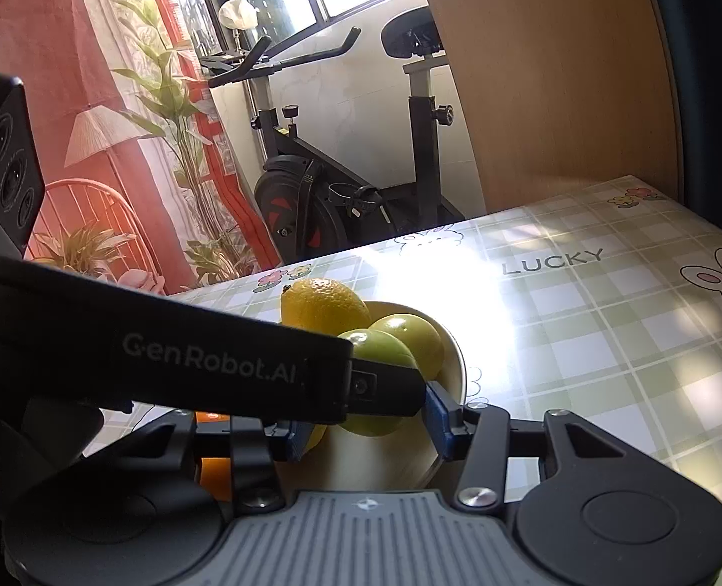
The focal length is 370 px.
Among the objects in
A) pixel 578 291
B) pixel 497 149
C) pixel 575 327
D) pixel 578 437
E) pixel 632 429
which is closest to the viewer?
pixel 578 437

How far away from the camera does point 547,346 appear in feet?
0.665

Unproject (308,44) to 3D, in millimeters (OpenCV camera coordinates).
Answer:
(-194, -907, 1135)

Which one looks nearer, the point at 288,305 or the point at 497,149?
the point at 288,305

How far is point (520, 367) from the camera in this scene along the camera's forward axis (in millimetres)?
197

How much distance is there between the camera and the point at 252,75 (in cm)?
92.5

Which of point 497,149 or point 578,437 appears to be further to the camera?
point 497,149

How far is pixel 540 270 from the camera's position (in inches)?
10.69

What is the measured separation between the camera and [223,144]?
1.089m

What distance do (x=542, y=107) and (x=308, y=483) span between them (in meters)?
0.485

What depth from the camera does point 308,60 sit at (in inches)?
43.42

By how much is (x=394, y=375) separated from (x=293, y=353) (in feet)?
0.140

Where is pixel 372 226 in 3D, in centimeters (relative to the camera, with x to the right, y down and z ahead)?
(3.4, -20.4, 113.8)

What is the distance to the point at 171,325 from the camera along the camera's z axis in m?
0.069

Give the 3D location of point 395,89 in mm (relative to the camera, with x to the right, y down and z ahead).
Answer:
(113, -679, 1114)

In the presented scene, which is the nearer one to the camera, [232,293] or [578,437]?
[578,437]

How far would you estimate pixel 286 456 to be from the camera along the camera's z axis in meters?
0.090

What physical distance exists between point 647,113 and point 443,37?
28.7 centimetres

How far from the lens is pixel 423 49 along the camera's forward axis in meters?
0.701

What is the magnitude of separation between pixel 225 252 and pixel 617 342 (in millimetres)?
1062

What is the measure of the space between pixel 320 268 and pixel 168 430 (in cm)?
35.5

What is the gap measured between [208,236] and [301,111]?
660mm

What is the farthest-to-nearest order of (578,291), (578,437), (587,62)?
(587,62)
(578,291)
(578,437)
